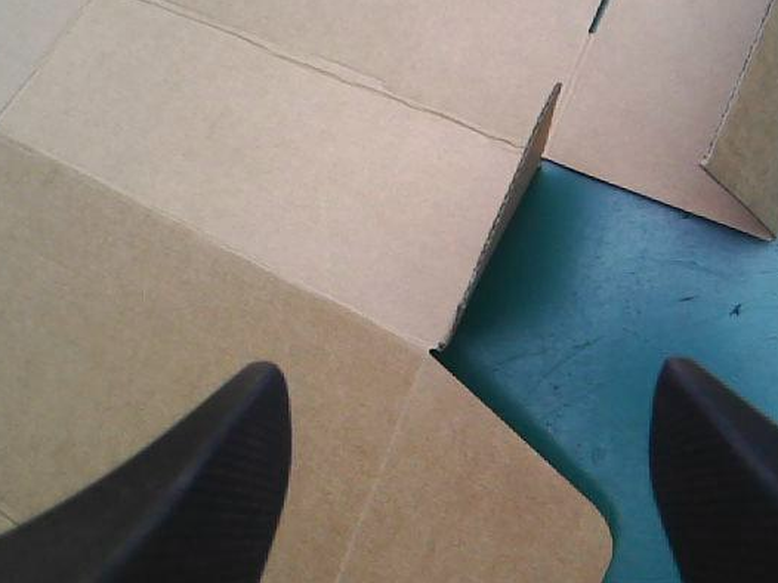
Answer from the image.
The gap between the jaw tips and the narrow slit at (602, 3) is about 0.26 metres.
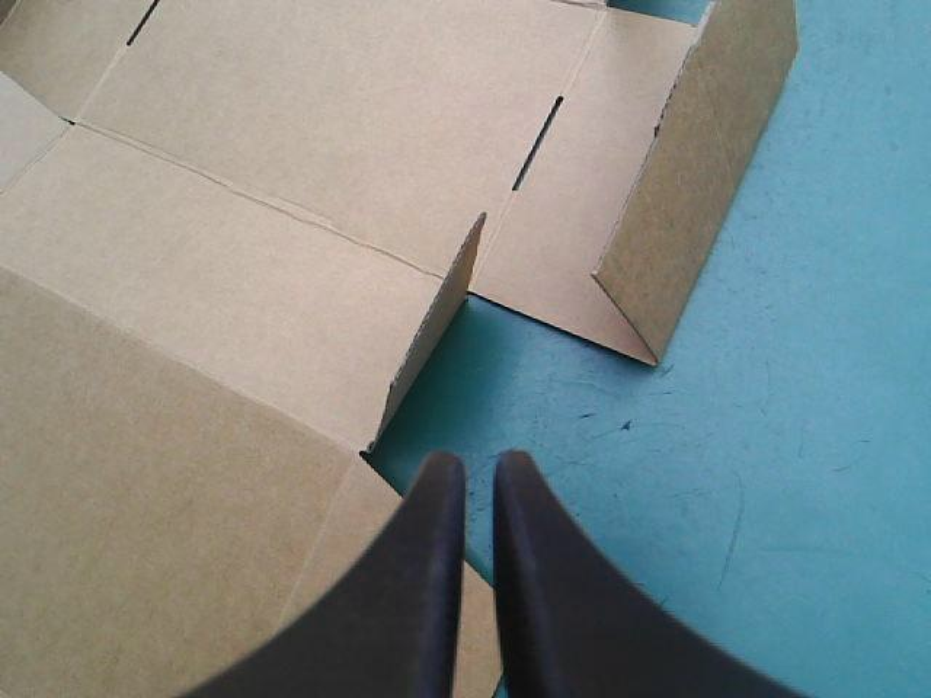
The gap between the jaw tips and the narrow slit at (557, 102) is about 0.32 metres.
